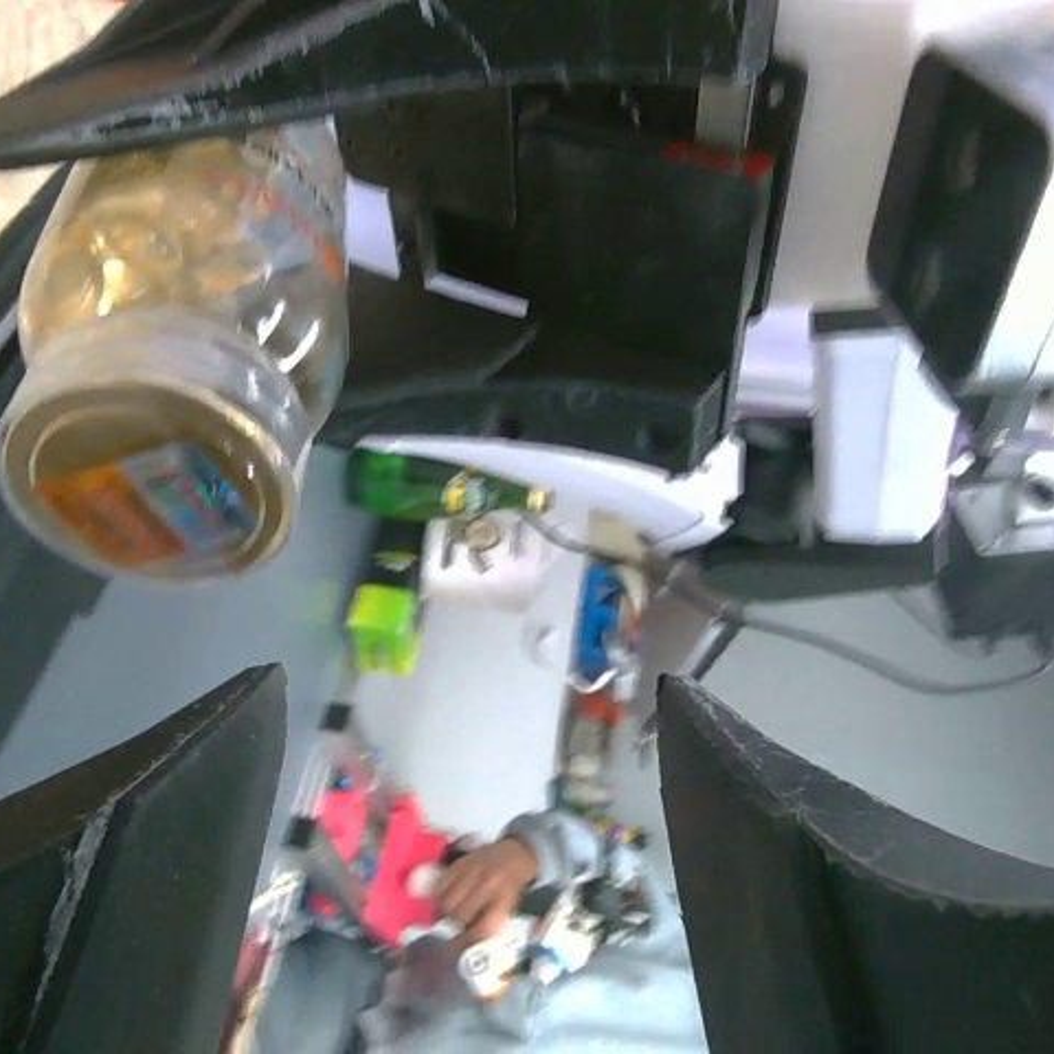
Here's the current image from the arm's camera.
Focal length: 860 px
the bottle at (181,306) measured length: 0.071 m
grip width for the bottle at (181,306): 0.049 m
